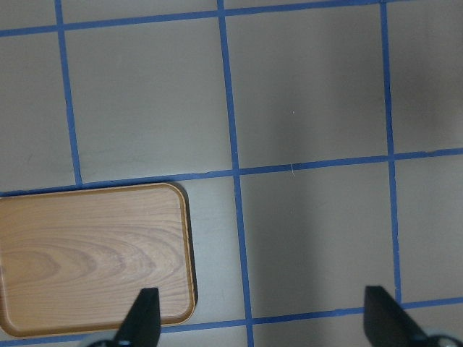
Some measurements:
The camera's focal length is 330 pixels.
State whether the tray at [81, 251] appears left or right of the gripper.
left

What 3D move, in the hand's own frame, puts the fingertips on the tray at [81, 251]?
9.8in to the left, then 3.9in down, then 13.8in forward

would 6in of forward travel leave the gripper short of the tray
Yep

